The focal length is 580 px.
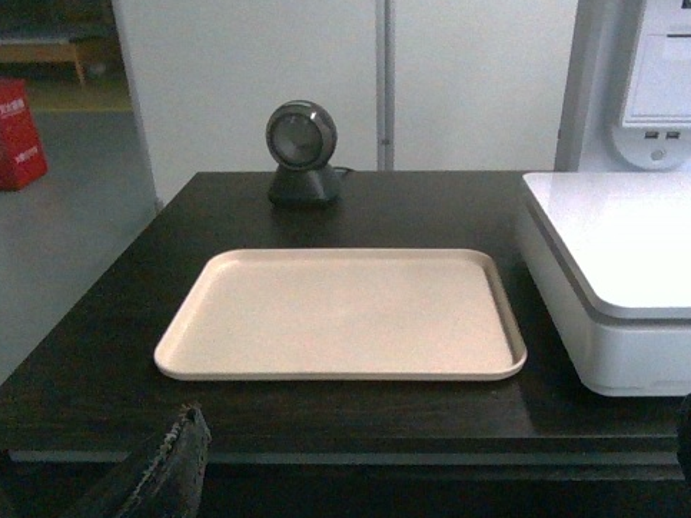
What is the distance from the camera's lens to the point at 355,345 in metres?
0.48

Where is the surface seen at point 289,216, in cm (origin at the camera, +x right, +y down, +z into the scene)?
(-7.0, -5.4, 74.9)

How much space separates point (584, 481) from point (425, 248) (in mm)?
303

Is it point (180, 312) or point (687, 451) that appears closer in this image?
point (687, 451)

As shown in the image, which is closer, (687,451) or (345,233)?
(687,451)

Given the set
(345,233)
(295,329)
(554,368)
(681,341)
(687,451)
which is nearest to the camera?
(687,451)

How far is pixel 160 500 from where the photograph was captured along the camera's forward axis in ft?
0.27

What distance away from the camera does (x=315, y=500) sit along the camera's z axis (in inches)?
15.95

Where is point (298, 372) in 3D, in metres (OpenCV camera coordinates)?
(-0.036, 0.088, 0.441)

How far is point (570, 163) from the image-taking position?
27.72 inches

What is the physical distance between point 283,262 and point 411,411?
27.1 cm

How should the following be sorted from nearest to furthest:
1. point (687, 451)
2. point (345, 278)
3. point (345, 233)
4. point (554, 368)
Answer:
point (687, 451), point (554, 368), point (345, 278), point (345, 233)

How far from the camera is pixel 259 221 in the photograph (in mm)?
743

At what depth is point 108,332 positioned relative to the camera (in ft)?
1.71

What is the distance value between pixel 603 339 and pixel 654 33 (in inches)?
14.68

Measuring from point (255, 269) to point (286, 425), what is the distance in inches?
9.73

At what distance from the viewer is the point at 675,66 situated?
1.920 feet

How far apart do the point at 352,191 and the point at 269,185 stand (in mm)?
123

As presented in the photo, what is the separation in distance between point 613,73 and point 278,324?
0.45m

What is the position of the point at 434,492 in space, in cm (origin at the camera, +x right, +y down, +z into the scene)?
(6.3, 16.8, 39.6)

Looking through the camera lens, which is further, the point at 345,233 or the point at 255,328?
the point at 345,233

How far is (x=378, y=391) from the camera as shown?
0.43 meters

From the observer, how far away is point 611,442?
0.37m
